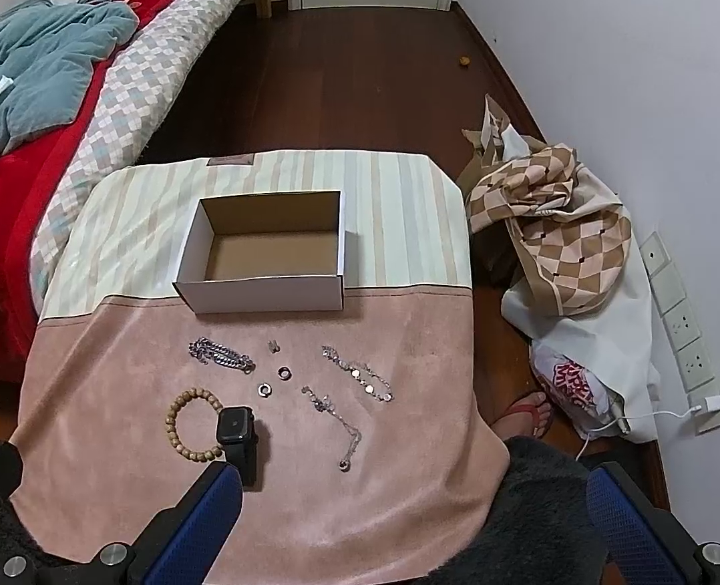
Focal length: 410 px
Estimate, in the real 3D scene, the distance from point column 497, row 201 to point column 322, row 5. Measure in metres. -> 2.028 metres
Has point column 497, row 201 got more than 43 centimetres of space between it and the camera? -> yes
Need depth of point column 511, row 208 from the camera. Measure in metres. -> 0.771 metres
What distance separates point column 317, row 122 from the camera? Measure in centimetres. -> 137.0 centimetres
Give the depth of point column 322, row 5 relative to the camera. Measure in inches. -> 79.0 inches
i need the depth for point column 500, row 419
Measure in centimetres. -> 77.3 centimetres
